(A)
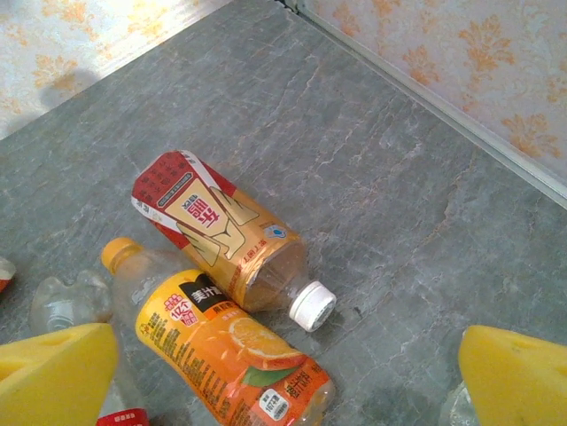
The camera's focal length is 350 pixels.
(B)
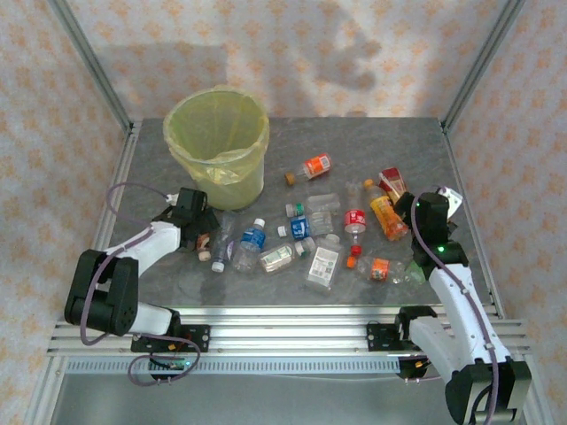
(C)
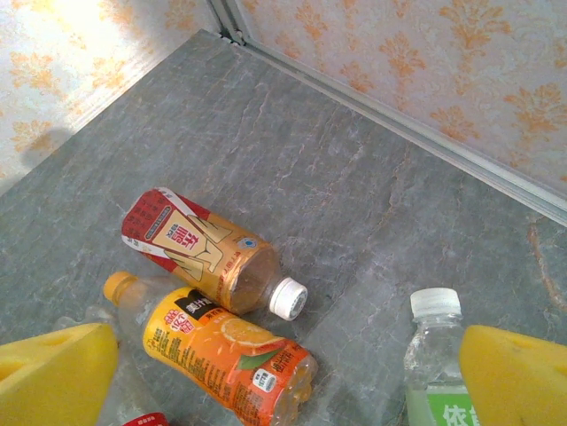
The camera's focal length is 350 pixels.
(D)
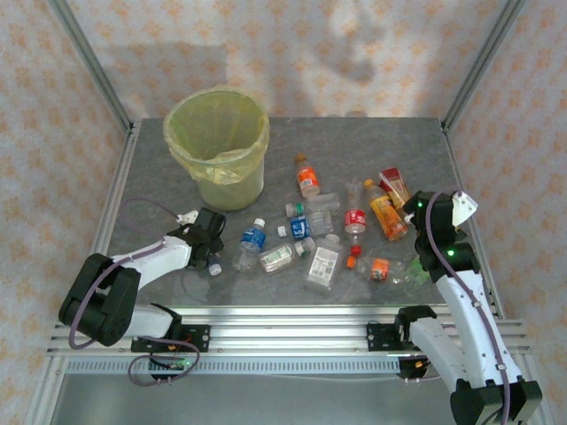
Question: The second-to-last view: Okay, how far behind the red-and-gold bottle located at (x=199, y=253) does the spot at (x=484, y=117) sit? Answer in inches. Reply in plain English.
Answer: Along the optical axis, the spot at (x=484, y=117) is offset behind the red-and-gold bottle located at (x=199, y=253) by 2.1 in.

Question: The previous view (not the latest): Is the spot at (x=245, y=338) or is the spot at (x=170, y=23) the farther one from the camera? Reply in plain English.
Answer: Of the spot at (x=245, y=338) and the spot at (x=170, y=23), the one sitting further away is the spot at (x=170, y=23).

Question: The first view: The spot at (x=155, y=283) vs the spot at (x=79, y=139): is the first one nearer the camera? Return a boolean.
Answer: true

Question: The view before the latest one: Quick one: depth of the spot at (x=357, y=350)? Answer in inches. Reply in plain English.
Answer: The distance from the camera to the spot at (x=357, y=350) comes out to 10.8 in.

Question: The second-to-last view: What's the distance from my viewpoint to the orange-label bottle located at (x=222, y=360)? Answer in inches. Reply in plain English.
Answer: The distance from the camera to the orange-label bottle located at (x=222, y=360) comes out to 9.4 in.

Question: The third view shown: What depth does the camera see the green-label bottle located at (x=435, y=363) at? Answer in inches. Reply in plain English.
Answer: Seen from the camera, the green-label bottle located at (x=435, y=363) lies at a depth of 8.3 in.

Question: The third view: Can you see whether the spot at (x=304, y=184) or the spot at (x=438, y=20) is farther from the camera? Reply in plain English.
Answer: Between the spot at (x=304, y=184) and the spot at (x=438, y=20), the one lying at greater depth is the spot at (x=304, y=184).

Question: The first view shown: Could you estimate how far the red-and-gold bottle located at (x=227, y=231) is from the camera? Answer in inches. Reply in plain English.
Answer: The red-and-gold bottle located at (x=227, y=231) appears at a camera distance of 9.3 in.

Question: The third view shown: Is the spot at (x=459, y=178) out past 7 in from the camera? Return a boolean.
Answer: true

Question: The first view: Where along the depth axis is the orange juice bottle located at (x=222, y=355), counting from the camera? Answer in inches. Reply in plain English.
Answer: The distance from the camera to the orange juice bottle located at (x=222, y=355) comes out to 7.9 in.

